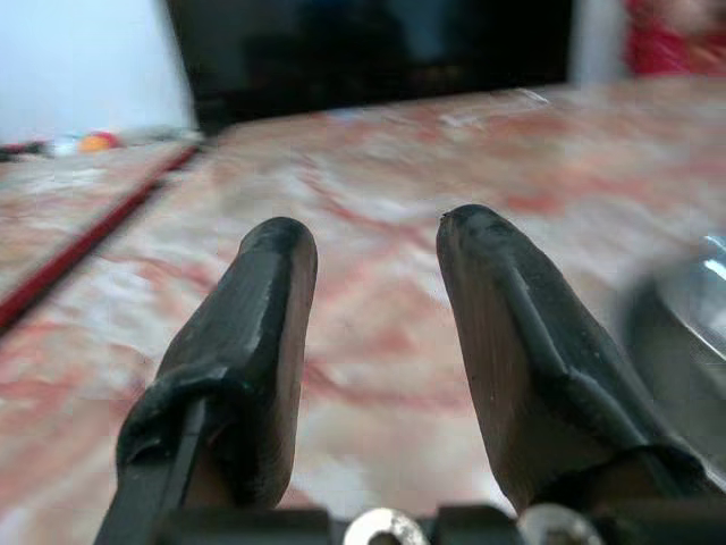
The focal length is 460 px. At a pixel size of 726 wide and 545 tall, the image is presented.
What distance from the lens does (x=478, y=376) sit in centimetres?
7.9

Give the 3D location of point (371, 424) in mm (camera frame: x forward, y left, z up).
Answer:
(226, -4, -77)

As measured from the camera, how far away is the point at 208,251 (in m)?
0.42

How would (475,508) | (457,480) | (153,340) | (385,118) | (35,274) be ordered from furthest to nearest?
(385,118) > (35,274) > (153,340) > (457,480) > (475,508)

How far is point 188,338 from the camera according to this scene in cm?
6.9

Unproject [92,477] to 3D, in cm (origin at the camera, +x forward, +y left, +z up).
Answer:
(22.1, 13.1, -10.2)

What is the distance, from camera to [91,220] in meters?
0.54

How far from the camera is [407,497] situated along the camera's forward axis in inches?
7.47

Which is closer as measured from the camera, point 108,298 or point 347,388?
point 347,388

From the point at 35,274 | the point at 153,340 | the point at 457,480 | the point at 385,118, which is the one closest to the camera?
the point at 457,480

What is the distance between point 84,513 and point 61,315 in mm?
205

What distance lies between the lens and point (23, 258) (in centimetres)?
46.6

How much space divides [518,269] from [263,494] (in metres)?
0.05

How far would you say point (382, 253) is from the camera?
1.228 ft

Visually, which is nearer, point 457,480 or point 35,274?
point 457,480

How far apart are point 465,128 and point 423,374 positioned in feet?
1.77

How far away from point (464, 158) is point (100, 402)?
1.507 ft

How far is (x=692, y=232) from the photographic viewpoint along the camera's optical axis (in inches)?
13.39

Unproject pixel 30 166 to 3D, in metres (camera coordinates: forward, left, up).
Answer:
(0.862, 0.627, 0.190)

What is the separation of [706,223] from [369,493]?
330mm

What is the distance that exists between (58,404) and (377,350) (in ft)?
0.63

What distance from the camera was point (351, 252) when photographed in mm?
384

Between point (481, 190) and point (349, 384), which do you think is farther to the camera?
point (481, 190)
